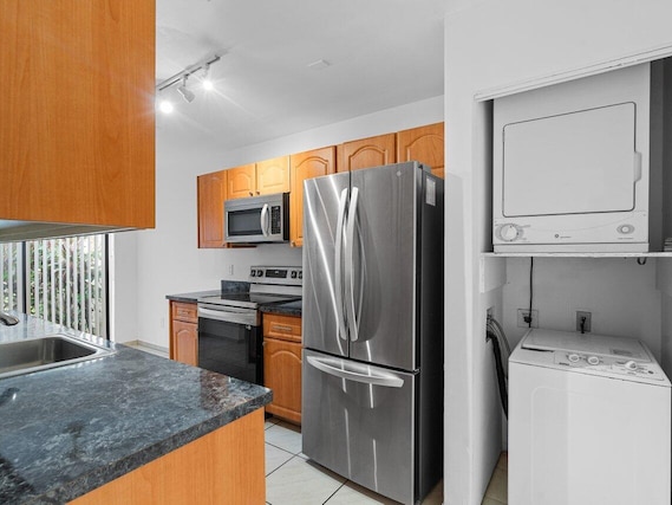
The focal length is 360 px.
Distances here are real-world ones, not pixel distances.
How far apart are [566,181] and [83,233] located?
6.13ft

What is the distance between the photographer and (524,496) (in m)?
1.63

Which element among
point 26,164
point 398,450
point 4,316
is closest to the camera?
point 26,164

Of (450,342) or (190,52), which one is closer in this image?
(450,342)

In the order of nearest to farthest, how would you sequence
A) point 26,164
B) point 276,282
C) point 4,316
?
point 26,164 < point 4,316 < point 276,282

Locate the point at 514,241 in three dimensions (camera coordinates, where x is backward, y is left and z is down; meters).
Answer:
(-1.71, -0.84, -0.05)

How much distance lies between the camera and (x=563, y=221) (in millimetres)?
1604

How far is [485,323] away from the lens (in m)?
1.94

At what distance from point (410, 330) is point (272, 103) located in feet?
6.79

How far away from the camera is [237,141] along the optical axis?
151 inches

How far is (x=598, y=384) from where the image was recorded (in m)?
1.50

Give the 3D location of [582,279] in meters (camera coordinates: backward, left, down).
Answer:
(-2.11, -1.44, 0.16)

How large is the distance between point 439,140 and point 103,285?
181 inches

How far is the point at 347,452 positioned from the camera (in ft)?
6.71

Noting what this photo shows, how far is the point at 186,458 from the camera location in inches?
32.9

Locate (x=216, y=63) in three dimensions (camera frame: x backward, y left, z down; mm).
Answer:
(-2260, 737, -1170)

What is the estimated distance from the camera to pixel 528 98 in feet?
5.56

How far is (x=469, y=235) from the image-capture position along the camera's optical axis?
1751mm

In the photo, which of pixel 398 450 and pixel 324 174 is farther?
pixel 324 174

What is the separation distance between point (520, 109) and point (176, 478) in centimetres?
193

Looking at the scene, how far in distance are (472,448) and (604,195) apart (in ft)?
4.26

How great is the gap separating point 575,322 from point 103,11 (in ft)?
8.24

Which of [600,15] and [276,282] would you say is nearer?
[600,15]
